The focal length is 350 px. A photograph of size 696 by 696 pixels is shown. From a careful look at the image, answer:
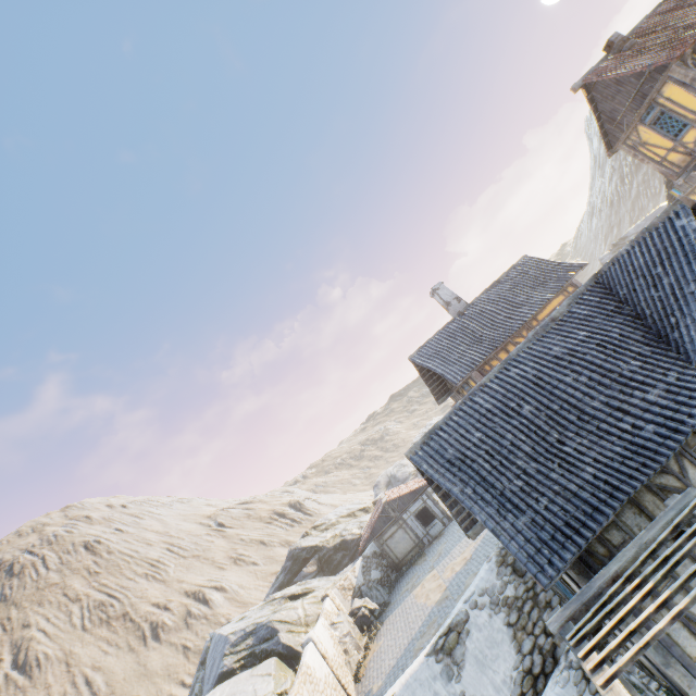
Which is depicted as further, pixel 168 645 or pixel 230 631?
pixel 168 645

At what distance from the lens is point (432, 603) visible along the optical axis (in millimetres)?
18062

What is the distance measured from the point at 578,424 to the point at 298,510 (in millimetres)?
70114

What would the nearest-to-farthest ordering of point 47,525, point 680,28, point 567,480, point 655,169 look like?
point 567,480, point 680,28, point 655,169, point 47,525

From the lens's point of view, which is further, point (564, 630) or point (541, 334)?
point (541, 334)

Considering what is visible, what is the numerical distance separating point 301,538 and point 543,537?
39.9 metres

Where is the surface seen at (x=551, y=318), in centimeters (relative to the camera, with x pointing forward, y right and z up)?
(996, 584, 86)

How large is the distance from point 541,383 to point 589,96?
15.9 m

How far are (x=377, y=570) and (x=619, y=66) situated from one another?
105ft

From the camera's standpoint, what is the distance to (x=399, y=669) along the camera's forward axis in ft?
49.6

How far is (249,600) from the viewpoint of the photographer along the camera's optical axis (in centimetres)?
4641

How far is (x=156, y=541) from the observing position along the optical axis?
210 feet

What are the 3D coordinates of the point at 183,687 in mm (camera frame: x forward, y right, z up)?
(36375, -17221, -35522)

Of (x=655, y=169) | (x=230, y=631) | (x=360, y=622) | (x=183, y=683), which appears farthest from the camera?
(x=183, y=683)

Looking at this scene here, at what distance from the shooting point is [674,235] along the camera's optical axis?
7629 millimetres

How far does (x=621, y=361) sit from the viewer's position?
322 inches

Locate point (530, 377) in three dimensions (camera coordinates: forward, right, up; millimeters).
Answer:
(8922, 4670, -767)

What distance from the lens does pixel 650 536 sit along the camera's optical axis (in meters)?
5.46

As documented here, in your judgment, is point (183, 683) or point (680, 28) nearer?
point (680, 28)

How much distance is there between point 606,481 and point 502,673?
537 cm

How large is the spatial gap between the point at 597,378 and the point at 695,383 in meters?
1.61

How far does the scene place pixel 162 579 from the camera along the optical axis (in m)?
53.7

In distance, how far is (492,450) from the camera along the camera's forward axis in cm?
806
